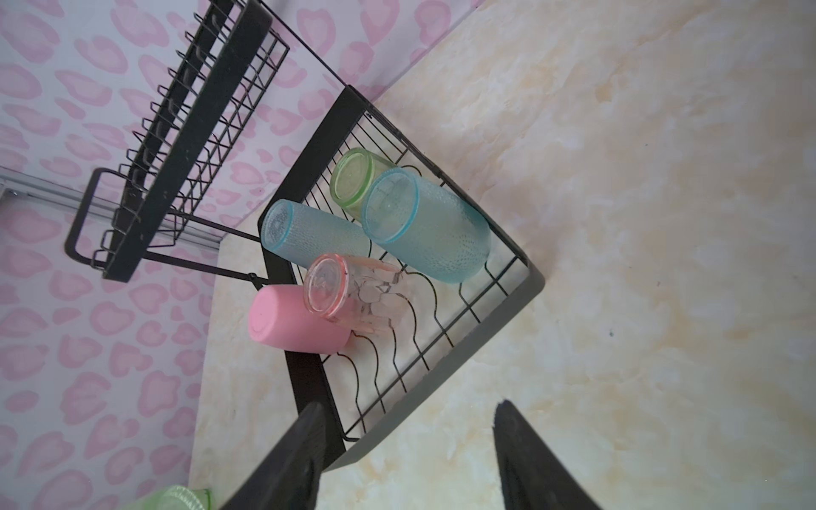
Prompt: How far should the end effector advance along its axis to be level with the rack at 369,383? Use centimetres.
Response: 17.6 cm

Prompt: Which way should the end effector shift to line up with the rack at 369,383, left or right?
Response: Left

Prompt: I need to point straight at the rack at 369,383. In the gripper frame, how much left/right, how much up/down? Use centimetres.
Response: Left by 4.3 cm, down by 18.8 cm

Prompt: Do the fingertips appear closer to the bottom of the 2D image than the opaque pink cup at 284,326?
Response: Yes

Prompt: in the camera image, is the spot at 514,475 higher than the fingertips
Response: No

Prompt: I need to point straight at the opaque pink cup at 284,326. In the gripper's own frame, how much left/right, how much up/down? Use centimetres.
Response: Left by 13.1 cm, down by 11.3 cm

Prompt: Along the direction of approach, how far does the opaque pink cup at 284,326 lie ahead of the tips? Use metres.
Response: 0.180 m

